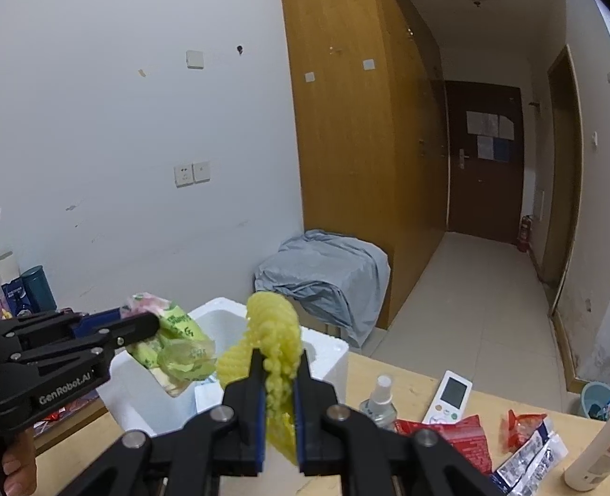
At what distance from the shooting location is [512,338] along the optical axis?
146.8 centimetres

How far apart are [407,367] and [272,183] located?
122.2 centimetres

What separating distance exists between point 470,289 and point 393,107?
5.271 ft

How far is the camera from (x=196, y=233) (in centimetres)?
117.8

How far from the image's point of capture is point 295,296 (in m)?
1.318

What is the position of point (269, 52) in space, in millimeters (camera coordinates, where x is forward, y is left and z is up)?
(1348, 166, 1114)

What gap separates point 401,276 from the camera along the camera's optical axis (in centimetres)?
176.9

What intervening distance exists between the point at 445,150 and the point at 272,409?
3651 mm

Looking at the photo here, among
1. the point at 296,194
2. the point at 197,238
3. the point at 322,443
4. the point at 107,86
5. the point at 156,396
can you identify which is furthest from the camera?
the point at 296,194

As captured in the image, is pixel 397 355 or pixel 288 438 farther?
pixel 397 355

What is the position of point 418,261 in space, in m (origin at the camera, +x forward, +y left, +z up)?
(2.186, -0.909, -0.092)

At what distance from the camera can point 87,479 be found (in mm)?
35

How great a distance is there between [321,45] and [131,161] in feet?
3.943

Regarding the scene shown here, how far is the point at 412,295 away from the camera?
2.088 meters

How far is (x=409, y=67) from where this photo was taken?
1.576 meters

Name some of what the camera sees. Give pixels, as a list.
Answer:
- yellow foam net (275, 334)

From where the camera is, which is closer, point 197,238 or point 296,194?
point 197,238

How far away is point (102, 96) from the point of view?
0.727 metres
